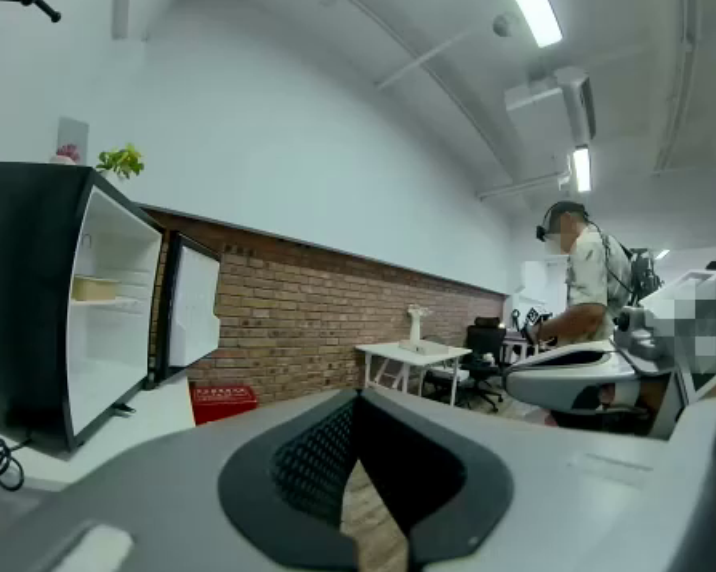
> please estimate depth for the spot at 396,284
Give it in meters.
2.159
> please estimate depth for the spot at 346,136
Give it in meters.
1.592
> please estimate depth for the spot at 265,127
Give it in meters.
1.182
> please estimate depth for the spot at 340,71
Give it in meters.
1.530
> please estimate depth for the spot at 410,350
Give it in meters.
1.748
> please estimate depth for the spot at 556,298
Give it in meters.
3.867
